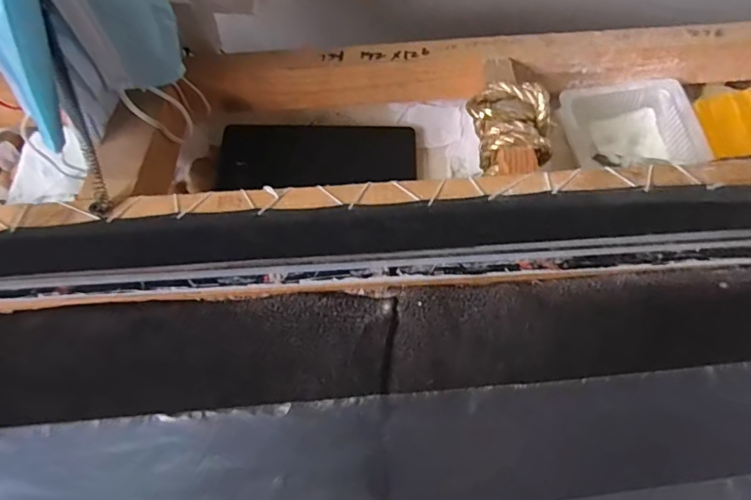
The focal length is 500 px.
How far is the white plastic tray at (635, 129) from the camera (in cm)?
41.8
